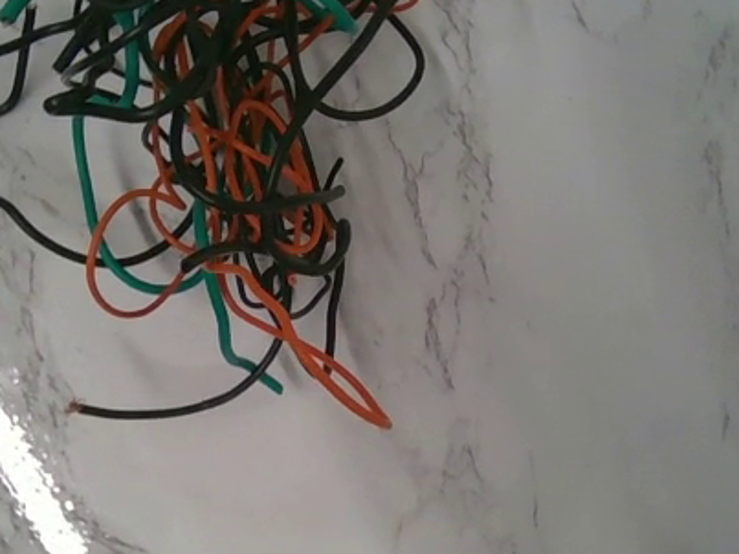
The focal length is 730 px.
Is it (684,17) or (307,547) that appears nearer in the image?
(307,547)

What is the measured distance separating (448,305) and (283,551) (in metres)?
0.094

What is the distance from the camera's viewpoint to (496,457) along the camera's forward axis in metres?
0.234

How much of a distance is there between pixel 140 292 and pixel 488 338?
0.360 feet

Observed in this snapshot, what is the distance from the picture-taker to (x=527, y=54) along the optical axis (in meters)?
0.236

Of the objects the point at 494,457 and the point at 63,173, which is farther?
the point at 494,457

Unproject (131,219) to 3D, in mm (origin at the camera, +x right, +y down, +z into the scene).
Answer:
(-72, -17, 216)

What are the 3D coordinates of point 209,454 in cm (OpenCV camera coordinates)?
(-5.0, 5.5, 21.9)

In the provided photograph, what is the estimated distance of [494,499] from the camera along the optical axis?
0.766 ft

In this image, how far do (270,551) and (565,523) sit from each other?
0.097 metres

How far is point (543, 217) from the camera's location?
0.237 meters

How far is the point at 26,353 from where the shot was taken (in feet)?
0.689

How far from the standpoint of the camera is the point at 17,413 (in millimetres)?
209

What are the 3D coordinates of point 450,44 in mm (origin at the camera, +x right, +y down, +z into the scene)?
(24, -71, 232)

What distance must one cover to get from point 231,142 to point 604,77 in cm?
12.5

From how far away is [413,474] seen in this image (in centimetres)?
22.9

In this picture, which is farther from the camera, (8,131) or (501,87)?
(501,87)

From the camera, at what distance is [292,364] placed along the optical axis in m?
0.223

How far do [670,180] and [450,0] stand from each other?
0.090 m

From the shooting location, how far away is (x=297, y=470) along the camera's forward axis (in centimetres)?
22.3

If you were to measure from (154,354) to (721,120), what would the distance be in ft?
0.639
